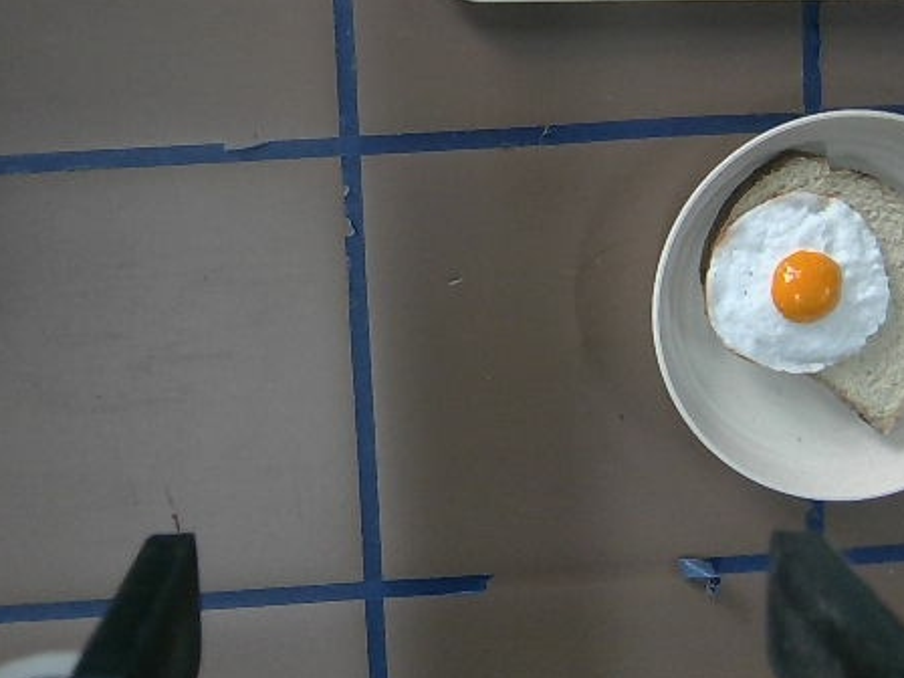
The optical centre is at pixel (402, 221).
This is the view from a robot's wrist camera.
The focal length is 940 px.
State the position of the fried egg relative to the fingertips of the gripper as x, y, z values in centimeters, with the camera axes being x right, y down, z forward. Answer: [18.0, -2.4, 29.7]
